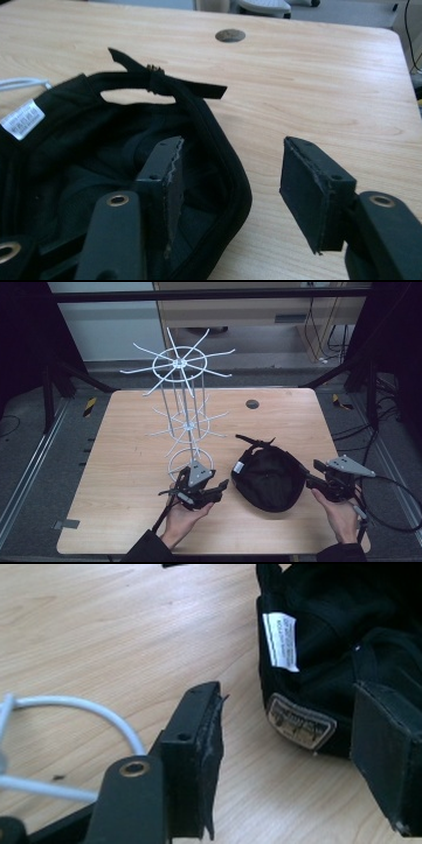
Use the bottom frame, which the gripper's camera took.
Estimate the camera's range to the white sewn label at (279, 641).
The white sewn label at (279, 641) sits about 17.0 cm away.
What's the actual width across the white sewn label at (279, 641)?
My estimate is 1.3 cm.
